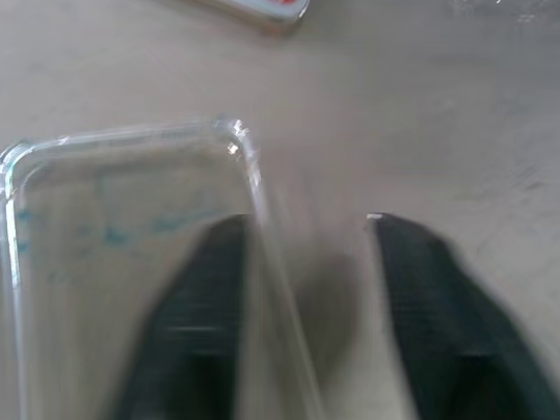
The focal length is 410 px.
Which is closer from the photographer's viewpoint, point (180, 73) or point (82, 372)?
point (82, 372)

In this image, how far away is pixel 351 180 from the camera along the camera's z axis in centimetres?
11.3

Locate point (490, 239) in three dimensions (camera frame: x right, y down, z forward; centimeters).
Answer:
(5.9, 0.8, 11.4)

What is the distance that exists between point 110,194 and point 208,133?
0.030 metres

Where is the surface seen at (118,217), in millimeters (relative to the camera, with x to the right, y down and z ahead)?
(-40, 2, 102)

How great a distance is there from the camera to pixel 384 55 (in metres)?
0.129

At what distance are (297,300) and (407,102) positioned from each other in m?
0.070

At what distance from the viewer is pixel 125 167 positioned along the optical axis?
10.7 cm

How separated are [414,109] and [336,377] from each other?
0.081 meters

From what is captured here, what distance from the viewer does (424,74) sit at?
129 mm

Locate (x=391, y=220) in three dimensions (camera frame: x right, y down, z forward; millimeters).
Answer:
(29, 3, 107)

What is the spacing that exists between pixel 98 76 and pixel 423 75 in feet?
0.319

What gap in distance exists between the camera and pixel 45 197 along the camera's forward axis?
0.333ft

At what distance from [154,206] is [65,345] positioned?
38 millimetres

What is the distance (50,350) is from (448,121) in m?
0.124

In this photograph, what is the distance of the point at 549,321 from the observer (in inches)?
4.24

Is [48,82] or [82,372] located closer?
[82,372]

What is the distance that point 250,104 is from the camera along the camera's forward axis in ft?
0.378

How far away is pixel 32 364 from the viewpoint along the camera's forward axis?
89 millimetres

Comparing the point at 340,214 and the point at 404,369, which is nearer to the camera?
the point at 404,369

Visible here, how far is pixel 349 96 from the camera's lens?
12.2 cm
